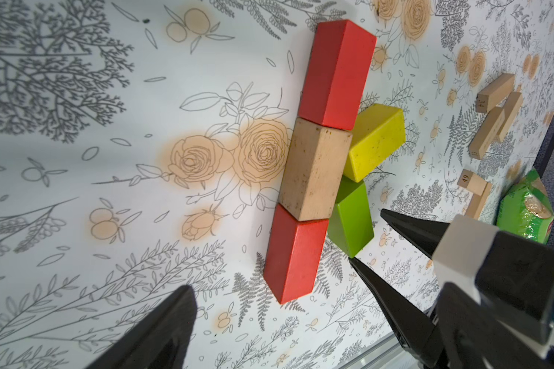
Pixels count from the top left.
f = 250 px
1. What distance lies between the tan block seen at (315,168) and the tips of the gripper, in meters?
approximately 0.074 m
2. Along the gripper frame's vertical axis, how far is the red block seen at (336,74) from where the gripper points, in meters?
up: 0.061 m
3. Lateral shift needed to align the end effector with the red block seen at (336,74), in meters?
right: 0.014 m
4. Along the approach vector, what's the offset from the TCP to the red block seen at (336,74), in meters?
approximately 0.089 m
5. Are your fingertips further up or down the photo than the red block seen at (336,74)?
down
